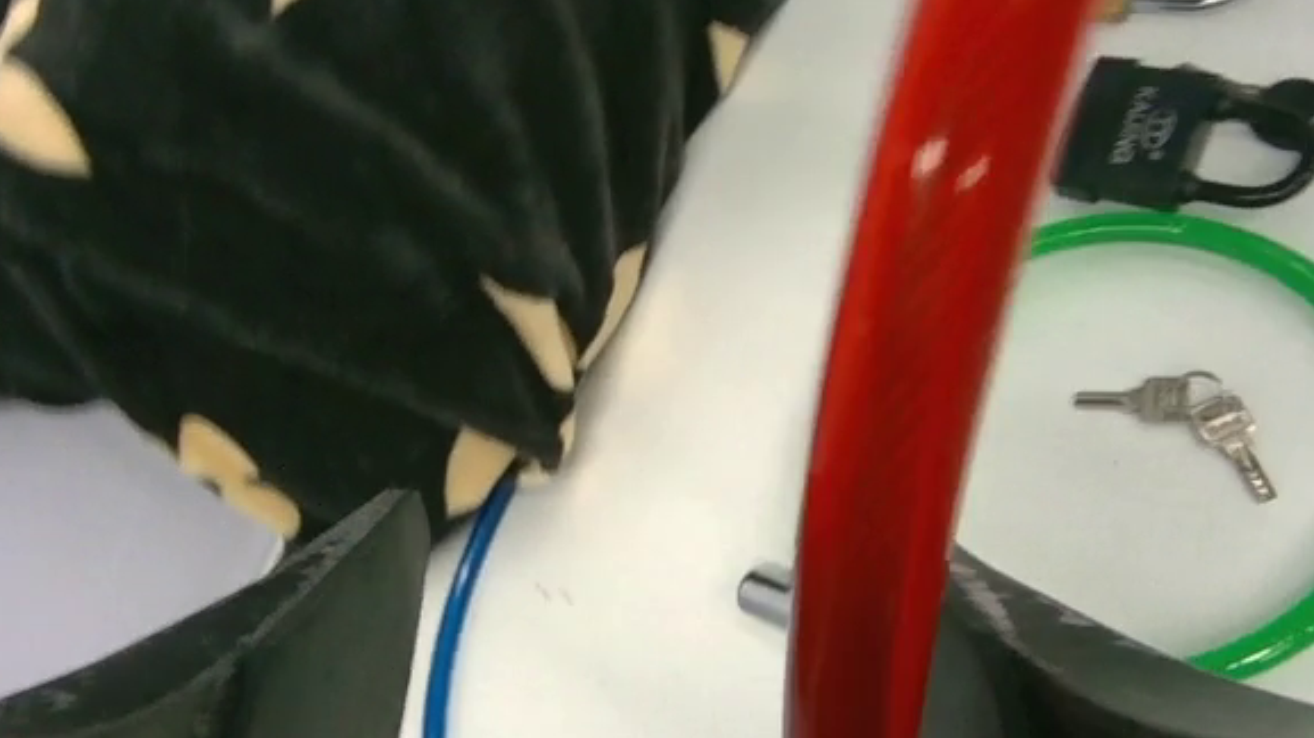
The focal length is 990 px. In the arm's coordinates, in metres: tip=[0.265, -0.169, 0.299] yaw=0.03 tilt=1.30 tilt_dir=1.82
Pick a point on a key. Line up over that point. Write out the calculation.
Key: pixel (1217, 417)
Going straight down, the gripper lands at: (1116, 631)
Offset right in the image ≈ 0.047 m
Offset up in the image ≈ 0.073 m
Image right, in the arm's axes = (cos(yaw), sin(yaw)) = (cos(0.03), sin(0.03)) = (1.000, 0.030)
Image up, in the arm's axes = (-sin(yaw), cos(yaw)) = (-0.030, 1.000)
Move = offset right · image right + offset up · image up = 0.047 · (1.000, 0.030) + 0.073 · (-0.030, 1.000) = (0.045, 0.074) m
Goal = tip + move = (0.265, -0.169) + (0.045, 0.074) = (0.310, -0.095) m
Length of the move = √(0.045² + 0.074²) = 0.087 m
Lined up before the move (within 0.02 m)? 0.087 ≥ 0.02, so no
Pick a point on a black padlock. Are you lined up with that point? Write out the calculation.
Black padlock: pixel (1151, 110)
Going straight down, the gripper lands at: (1116, 631)
Offset right in the image ≈ 0.050 m
Offset up in the image ≈ 0.190 m
Image right, in the arm's axes = (cos(yaw), sin(yaw)) = (cos(0.03), sin(0.03)) = (1.000, 0.030)
Image up, in the arm's axes = (-sin(yaw), cos(yaw)) = (-0.030, 1.000)
Move = offset right · image right + offset up · image up = 0.050 · (1.000, 0.030) + 0.190 · (-0.030, 1.000) = (0.044, 0.192) m
Goal = tip + move = (0.265, -0.169) + (0.044, 0.192) = (0.309, 0.023) m
Length of the move = √(0.044² + 0.192²) = 0.197 m
Lined up (within 0.02 m)? 0.197 ≥ 0.02, so no
